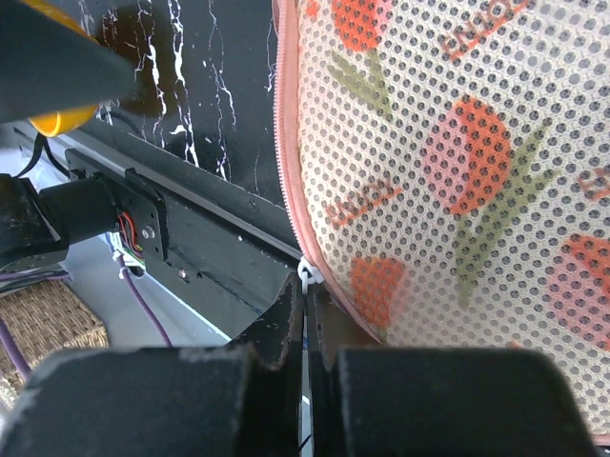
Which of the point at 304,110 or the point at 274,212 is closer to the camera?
the point at 304,110

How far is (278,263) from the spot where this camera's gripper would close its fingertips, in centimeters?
13.4

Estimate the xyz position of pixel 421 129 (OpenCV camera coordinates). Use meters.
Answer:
(0.032, -0.029, 0.105)

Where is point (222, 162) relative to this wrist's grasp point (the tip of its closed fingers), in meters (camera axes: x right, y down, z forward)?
(-0.064, -0.073, 0.135)

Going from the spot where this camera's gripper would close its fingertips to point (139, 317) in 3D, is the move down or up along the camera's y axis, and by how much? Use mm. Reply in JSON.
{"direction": "down", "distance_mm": 98}

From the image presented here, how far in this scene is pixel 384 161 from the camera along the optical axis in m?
0.109

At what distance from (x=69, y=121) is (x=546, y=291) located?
1.181 feet

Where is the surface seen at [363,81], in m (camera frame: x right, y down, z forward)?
(0.016, -0.044, 0.108)

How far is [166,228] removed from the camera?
0.372m

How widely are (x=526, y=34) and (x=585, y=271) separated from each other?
0.062 m

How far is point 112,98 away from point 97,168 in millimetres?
308

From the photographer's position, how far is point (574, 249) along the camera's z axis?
0.095m

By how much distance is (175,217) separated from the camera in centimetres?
35.5

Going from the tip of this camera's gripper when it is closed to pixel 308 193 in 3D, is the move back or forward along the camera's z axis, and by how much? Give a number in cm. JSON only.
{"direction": "back", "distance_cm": 3.5}

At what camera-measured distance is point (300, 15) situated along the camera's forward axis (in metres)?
0.112

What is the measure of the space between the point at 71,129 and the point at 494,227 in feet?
1.178

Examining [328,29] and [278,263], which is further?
[278,263]

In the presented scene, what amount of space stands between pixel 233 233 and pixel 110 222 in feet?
0.598

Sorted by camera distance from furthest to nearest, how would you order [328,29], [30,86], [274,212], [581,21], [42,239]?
[42,239] > [274,212] > [30,86] > [328,29] > [581,21]

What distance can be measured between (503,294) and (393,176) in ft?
0.149

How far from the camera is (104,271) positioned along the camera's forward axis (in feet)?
1.776

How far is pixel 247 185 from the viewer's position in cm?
27.6

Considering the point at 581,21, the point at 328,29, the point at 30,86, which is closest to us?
the point at 581,21

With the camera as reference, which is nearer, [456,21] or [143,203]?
[456,21]

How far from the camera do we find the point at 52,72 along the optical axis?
0.457 ft

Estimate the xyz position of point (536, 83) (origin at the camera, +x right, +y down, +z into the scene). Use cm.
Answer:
(5.6, -3.7, 9.2)

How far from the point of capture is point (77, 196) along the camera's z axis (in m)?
0.378
